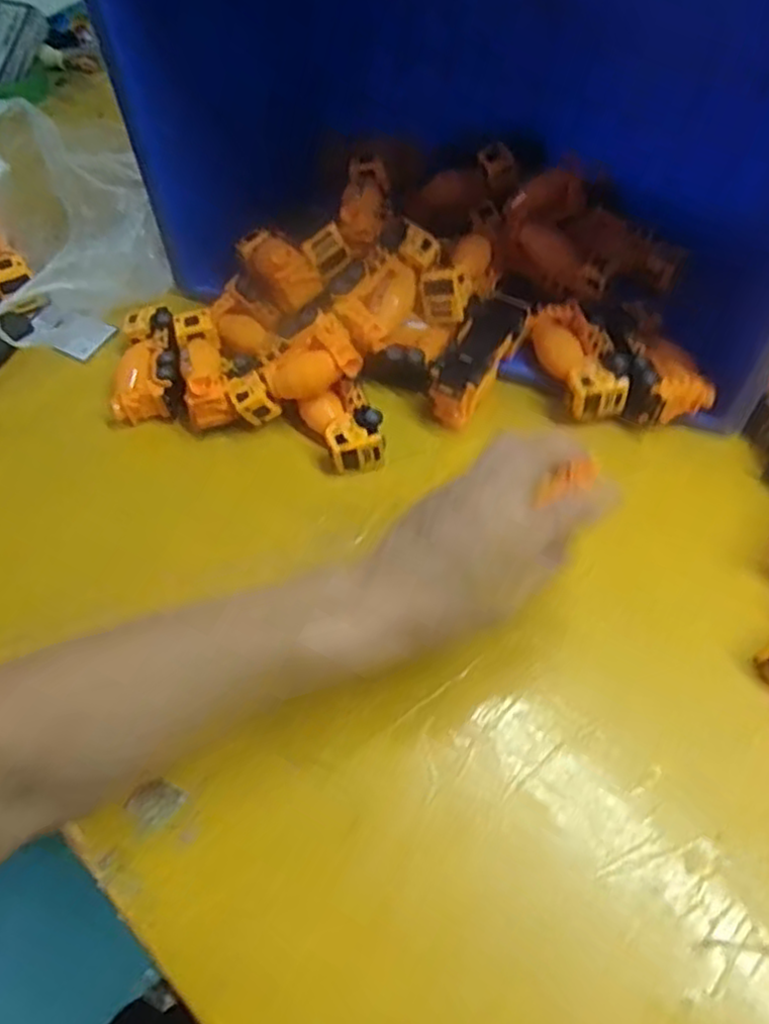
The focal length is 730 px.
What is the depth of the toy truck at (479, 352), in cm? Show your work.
Opposite edges: (515, 298), (434, 420)
Physical span ≈ 11.6 cm
Span in pixels = √((515 - 434)² + (420 - 298)²) = 146 px
Distance = focal length · physical span / span in pixels = 730 · 11.6 / 146 = 58.0 cm
